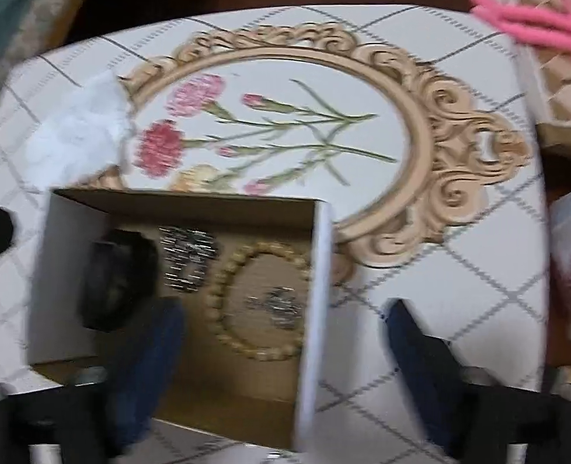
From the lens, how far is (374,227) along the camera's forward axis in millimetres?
222

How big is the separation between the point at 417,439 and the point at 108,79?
36.2 cm

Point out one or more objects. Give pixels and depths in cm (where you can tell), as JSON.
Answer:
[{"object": "crumpled white tissue", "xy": [74, 129], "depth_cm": 27.3}, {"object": "wooden bead bracelet", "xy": [255, 297]}, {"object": "open cardboard box", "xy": [314, 297], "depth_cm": 15.2}, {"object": "black watch", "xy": [112, 281], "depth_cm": 19.8}]

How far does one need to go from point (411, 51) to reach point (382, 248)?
15.3 centimetres

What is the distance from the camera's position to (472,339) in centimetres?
19.8

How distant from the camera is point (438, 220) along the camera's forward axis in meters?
0.21

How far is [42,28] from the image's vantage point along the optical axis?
1.271 ft

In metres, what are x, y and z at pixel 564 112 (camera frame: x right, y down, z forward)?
(0.441, -0.180, 0.417)

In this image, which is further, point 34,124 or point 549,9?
point 549,9

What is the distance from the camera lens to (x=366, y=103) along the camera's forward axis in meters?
0.24

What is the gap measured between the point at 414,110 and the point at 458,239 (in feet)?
0.31

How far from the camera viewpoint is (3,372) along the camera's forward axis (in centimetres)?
25.7

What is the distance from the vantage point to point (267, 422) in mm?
172

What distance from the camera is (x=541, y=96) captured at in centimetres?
43.3

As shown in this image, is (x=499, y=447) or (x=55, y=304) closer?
(x=499, y=447)

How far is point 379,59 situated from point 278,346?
215 mm

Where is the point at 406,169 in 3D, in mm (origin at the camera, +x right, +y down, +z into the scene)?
(80, -40, 225)

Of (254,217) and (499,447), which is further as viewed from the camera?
(254,217)
